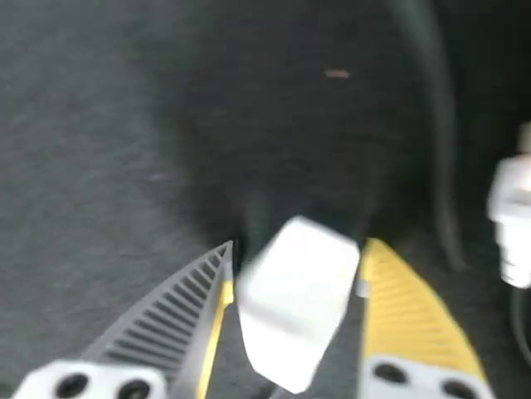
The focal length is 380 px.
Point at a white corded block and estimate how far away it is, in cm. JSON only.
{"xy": [294, 288], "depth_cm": 11.3}
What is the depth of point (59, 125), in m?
0.10
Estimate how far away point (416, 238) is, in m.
0.12
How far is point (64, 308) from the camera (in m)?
0.13
